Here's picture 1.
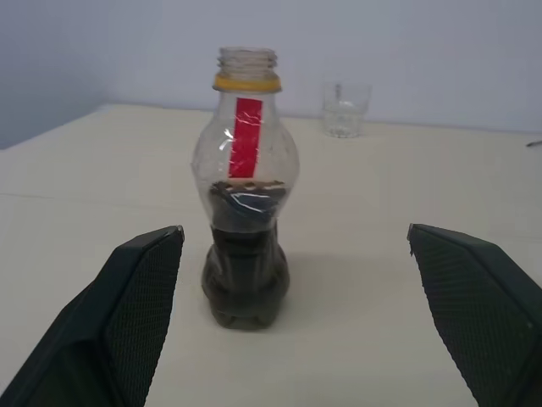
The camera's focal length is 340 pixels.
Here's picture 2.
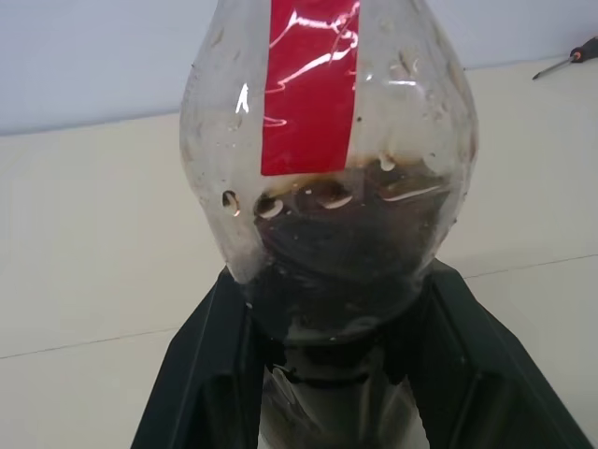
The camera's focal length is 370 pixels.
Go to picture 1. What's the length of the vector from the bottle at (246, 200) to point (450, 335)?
10.9 cm or so.
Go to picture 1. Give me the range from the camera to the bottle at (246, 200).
I'd estimate 16.8 cm.
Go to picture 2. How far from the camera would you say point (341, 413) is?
About 7.5 cm.
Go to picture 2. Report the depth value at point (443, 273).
It's 7.6 cm away.
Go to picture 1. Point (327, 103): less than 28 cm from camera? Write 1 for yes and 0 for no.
0
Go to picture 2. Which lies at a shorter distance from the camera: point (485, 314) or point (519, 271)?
Point (485, 314), by the look of it.
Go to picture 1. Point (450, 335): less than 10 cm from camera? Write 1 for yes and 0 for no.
1
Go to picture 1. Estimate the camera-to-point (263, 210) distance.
Around 17.1 cm.
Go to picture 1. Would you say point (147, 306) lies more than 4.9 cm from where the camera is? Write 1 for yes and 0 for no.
1
